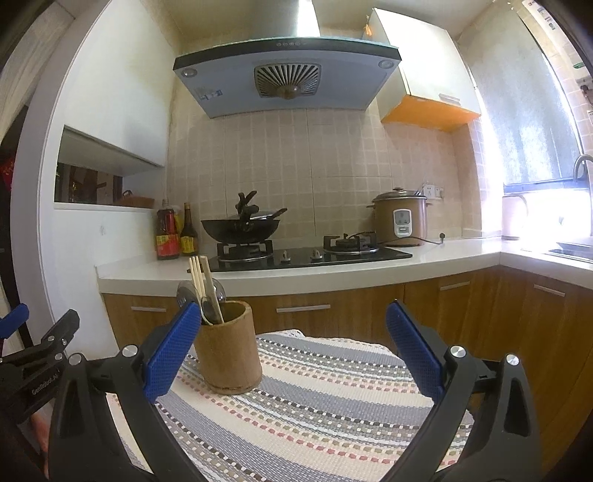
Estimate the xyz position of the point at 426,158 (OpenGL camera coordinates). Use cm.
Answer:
(79.7, 50.3, -116.0)

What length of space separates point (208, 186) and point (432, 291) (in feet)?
3.705

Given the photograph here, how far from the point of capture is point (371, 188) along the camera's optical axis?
3.826 ft

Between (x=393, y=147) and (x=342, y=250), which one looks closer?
(x=342, y=250)

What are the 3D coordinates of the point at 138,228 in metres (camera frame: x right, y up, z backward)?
(-0.710, 0.059, -0.856)

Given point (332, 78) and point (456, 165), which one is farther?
point (456, 165)

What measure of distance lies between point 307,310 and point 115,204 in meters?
1.141

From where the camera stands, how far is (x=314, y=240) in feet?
3.860

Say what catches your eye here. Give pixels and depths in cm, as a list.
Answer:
- kitchen counter (334,274): 58.4 cm
- striped tablecloth (315,415): 23.6 cm
- bamboo utensil holder (228,349): 27.0 cm
- black wok (241,228): 75.8 cm
- range hood (285,74): 81.5 cm
- rice cooker (402,219): 91.2 cm

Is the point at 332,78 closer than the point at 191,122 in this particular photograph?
Yes

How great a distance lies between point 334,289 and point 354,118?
101.6 cm

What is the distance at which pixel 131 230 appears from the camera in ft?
2.623

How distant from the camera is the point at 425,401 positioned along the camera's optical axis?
218mm

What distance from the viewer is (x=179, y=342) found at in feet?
0.266

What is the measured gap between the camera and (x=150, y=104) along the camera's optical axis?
844 millimetres

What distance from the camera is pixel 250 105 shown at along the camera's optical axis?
3.484ft

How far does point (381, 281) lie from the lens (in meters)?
0.589

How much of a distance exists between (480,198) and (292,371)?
1349mm
